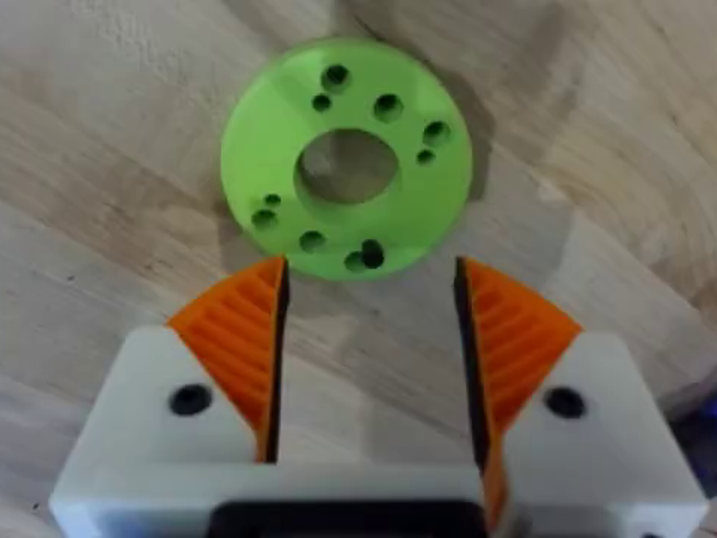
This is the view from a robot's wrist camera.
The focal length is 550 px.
Edge to edge, how wide is the green disc?
Options: 18.8 cm | 8.7 cm | 1.9 cm | 4.0 cm
Answer: 8.7 cm
Give me the depth of the green disc.
Options: 1.8 cm | 17.9 cm | 8.3 cm | 3.8 cm
Answer: 17.9 cm
